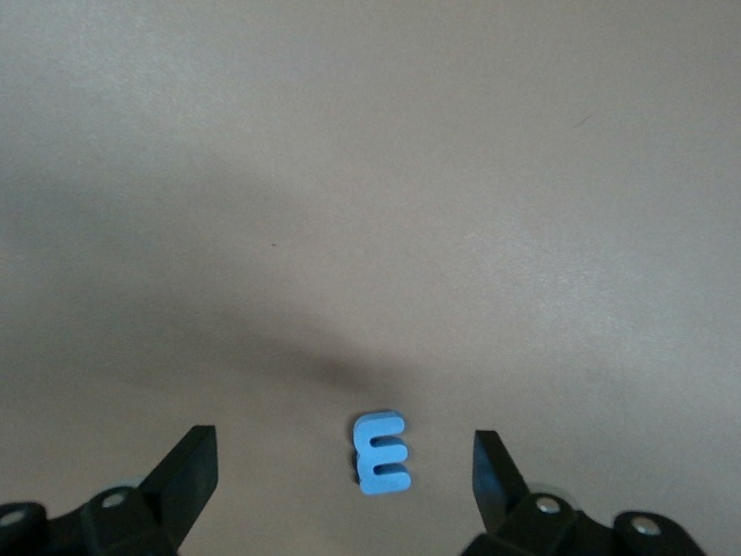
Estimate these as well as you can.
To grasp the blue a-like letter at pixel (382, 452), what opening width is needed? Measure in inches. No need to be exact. about 1 inch
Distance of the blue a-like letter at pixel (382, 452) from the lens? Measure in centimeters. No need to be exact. about 21 centimeters
